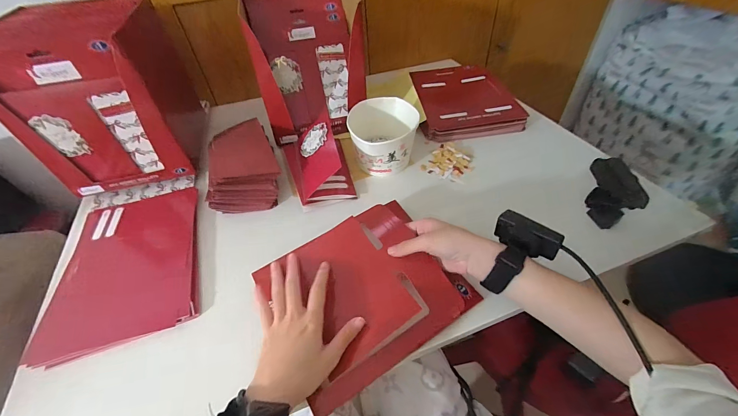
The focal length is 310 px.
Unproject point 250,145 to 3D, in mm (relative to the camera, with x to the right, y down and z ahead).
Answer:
(-207, -109, 544)

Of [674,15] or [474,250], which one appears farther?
[674,15]

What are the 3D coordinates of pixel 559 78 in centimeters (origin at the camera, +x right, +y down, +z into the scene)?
(80.0, -54.3, 130.3)

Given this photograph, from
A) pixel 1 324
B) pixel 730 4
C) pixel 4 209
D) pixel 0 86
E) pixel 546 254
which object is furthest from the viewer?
pixel 730 4

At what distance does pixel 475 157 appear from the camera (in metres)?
0.592

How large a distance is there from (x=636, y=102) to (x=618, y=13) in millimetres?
320

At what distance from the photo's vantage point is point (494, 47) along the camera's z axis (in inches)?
37.69

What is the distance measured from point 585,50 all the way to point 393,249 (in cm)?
128.2

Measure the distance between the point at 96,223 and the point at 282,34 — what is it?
1.616 feet

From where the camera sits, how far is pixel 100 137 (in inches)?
21.61

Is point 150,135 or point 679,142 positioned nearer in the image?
point 150,135

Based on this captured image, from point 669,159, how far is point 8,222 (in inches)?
75.68

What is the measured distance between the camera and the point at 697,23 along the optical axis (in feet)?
3.246

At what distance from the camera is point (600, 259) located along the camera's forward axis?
0.496 metres

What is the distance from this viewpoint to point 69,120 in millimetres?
482

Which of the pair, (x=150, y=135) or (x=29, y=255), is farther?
(x=29, y=255)

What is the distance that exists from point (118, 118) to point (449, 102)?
614mm

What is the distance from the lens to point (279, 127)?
0.612 m

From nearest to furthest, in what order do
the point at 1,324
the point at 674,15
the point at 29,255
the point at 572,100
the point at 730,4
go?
the point at 1,324 → the point at 29,255 → the point at 730,4 → the point at 674,15 → the point at 572,100

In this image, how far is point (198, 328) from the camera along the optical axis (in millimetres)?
395

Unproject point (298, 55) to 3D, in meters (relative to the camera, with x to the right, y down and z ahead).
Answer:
(-0.148, -0.319, 0.651)

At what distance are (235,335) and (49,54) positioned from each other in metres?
0.444

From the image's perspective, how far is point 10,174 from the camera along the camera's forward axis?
2.380 ft
